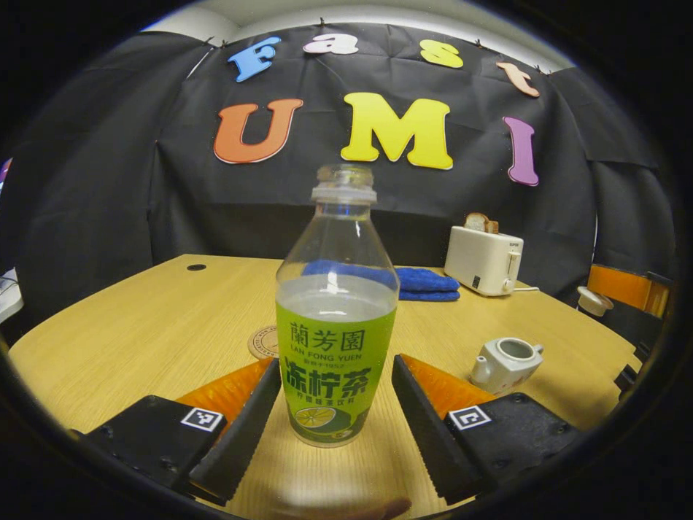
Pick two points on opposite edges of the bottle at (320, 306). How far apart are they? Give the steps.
Real size ~ 5.6 cm
Opposite edges: (276, 306), (397, 306)
Size in the image = 397 - 276 = 121 px
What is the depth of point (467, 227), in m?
0.534
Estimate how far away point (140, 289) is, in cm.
36.0
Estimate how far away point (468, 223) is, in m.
0.528
